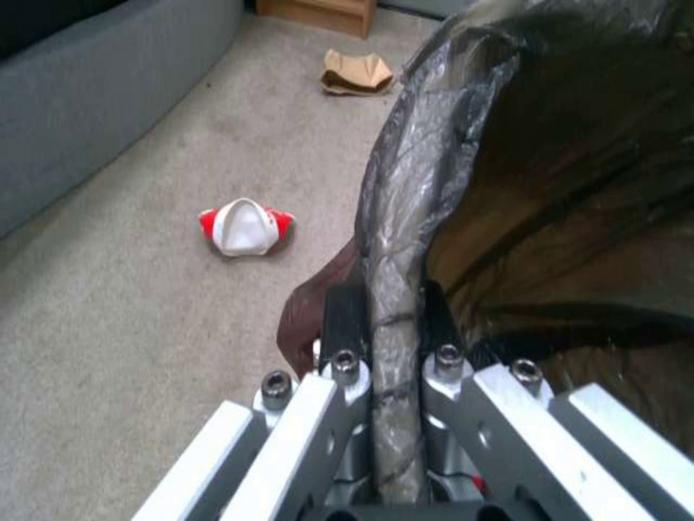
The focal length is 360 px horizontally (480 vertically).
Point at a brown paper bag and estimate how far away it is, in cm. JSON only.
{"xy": [348, 74], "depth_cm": 98.1}
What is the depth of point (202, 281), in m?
0.555
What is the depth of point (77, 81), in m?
0.586
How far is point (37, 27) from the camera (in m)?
0.517
